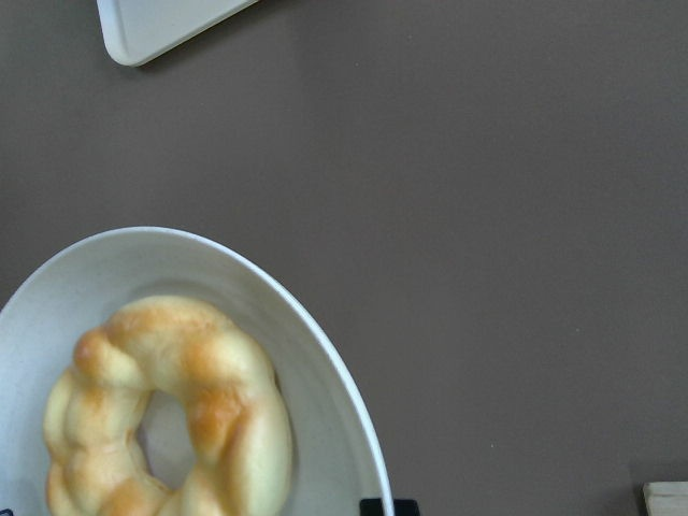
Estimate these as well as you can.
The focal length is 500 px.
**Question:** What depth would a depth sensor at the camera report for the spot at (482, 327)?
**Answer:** 32.7 cm

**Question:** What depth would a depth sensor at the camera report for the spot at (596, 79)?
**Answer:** 30.3 cm

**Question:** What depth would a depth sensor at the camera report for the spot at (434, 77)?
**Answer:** 34.2 cm

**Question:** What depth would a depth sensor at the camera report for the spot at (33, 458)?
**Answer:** 20.9 cm

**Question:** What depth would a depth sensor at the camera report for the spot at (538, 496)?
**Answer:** 31.2 cm

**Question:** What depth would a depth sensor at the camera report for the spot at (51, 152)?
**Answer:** 49.3 cm

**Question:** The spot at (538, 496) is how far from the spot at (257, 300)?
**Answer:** 24.1 cm

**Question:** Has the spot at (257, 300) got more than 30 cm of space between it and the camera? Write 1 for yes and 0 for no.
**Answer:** 0

